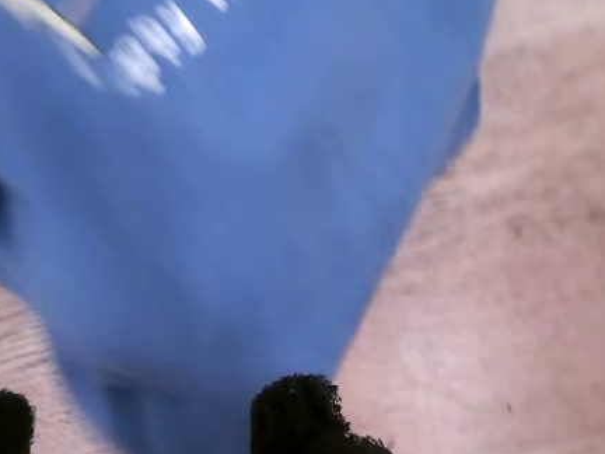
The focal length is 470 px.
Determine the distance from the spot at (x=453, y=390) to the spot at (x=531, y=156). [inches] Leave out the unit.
3.6

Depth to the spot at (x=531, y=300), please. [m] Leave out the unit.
0.192

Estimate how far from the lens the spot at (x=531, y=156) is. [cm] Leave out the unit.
19.4

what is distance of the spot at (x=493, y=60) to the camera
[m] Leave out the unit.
0.196

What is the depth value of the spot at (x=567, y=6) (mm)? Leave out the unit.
198

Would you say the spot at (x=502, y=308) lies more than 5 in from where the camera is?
Yes

